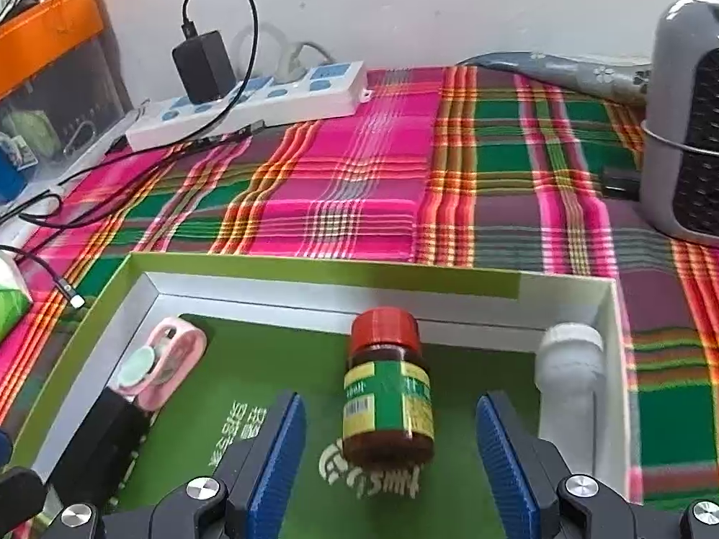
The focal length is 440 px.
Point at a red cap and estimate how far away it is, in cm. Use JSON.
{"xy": [380, 325], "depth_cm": 16.4}
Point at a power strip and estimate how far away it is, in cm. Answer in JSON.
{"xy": [332, 91], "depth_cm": 34.5}
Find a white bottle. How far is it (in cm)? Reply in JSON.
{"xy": [568, 361], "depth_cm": 14.9}
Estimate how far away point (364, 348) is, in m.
0.158
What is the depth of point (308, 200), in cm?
26.6
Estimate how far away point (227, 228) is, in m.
0.271
